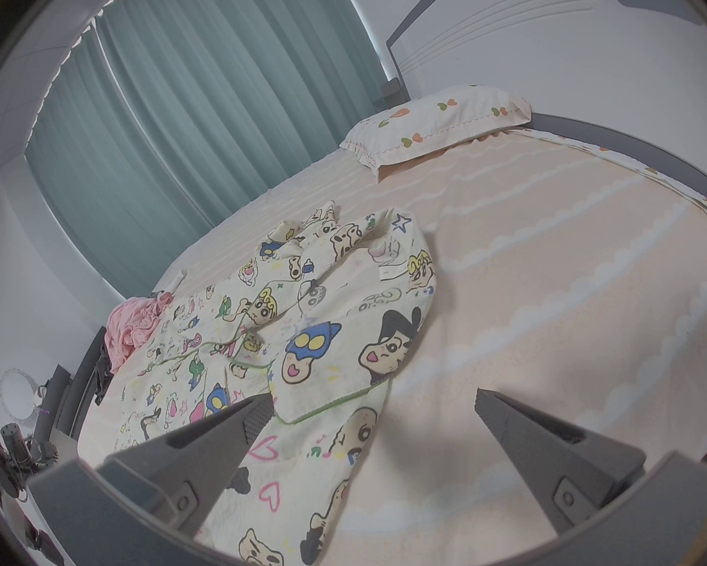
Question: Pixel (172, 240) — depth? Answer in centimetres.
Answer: About 156 cm from the camera.

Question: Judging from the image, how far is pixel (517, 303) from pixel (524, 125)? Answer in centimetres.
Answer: Just about 52 cm.

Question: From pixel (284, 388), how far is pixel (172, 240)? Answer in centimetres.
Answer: 215 cm or so.

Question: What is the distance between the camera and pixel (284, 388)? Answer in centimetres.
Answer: It's 14 cm away.

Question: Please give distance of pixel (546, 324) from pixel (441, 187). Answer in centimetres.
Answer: My estimate is 24 cm.

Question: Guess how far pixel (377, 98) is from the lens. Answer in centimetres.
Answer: 120 cm.

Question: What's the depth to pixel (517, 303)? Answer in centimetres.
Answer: About 13 cm from the camera.

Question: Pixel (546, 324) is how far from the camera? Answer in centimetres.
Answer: Around 11 cm.

